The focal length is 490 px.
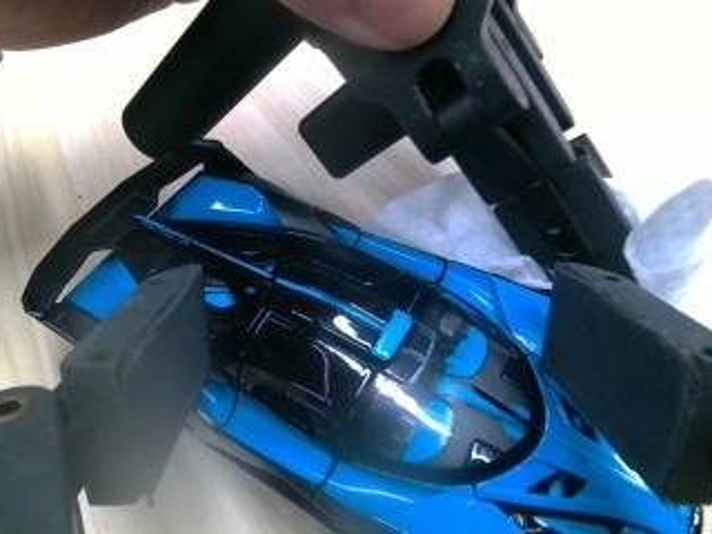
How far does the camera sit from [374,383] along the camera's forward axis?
96 millimetres

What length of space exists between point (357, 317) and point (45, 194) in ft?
0.494

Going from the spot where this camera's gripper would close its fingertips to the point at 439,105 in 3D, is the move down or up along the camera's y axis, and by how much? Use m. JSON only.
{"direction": "up", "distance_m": 0.036}

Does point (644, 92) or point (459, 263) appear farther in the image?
point (644, 92)

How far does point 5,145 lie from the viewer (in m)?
0.204

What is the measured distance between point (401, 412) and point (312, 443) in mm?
19

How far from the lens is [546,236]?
11.1 cm

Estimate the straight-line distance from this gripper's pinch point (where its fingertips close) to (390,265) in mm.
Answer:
9

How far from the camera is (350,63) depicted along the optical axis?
0.088m

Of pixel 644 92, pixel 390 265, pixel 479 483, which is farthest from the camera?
pixel 644 92

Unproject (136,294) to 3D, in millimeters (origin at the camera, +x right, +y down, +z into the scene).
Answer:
(-35, 4, 74)

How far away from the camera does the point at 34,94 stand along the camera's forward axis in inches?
9.01

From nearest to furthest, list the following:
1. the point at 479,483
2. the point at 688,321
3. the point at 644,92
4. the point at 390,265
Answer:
the point at 688,321
the point at 479,483
the point at 390,265
the point at 644,92

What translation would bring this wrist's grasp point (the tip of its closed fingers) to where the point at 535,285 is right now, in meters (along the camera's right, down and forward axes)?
(0.039, -0.002, 0.004)

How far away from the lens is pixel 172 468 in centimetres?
11.6

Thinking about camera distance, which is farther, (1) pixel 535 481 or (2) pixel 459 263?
(2) pixel 459 263

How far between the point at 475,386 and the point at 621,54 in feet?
0.616

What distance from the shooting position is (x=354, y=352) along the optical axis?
9.8cm

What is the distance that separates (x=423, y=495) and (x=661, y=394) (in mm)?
45

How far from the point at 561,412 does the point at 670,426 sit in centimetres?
2.9

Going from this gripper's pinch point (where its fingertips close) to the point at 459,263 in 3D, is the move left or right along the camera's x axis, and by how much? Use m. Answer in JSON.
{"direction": "right", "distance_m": 0.022}

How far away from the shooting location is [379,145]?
0.117 metres

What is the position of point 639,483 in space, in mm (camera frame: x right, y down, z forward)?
(52, 40, 91)

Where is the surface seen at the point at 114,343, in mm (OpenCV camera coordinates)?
(-31, 10, 60)

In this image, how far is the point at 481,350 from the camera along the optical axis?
0.345ft

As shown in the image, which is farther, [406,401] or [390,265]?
[390,265]
